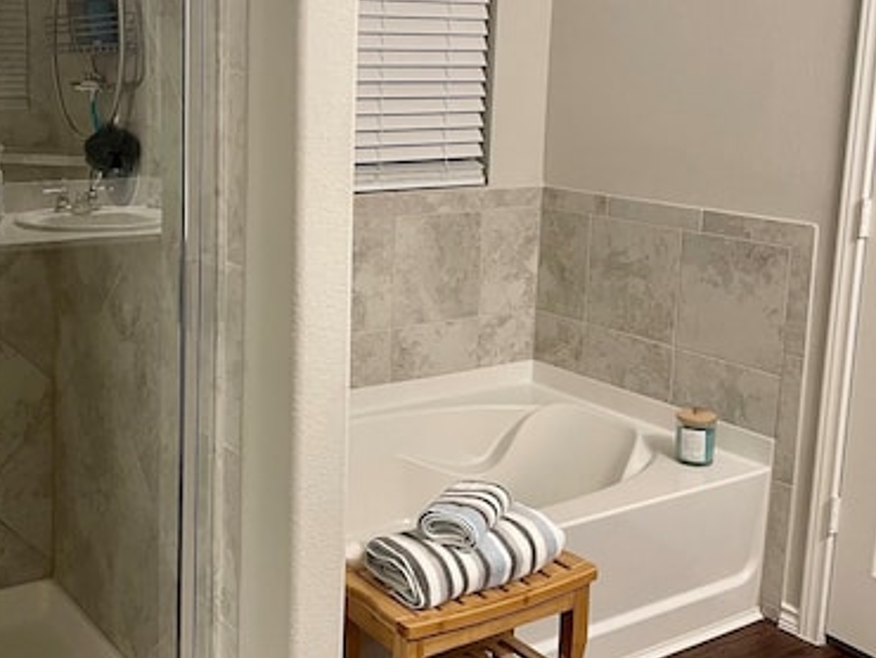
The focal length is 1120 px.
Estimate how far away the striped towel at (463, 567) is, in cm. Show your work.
Edges: (373, 578), (564, 535)
Physical size ≈ 38.0 cm
Apparent size = √((564 − 373)² + (578 − 535)²) = 196 px
Distance from the camera = focal length × physical size / apparent size = 1120 × 38.0 / 196 = 217.1 cm
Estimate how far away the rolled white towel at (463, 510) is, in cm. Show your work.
Edges: (420, 511), (510, 511)
Physical size ≈ 18.0 cm
Apparent size = 510 − 420 = 90 px
Distance from the camera = focal length × physical size / apparent size = 1120 × 18.0 / 90 = 224.0 cm
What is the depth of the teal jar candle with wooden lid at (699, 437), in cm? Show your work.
Edges: (697, 407), (697, 467)
Physical size ≈ 15.8 cm
Apparent size = 467 − 407 = 60 px
Distance from the camera = focal length × physical size / apparent size = 1120 × 15.8 / 60 = 294.9 cm
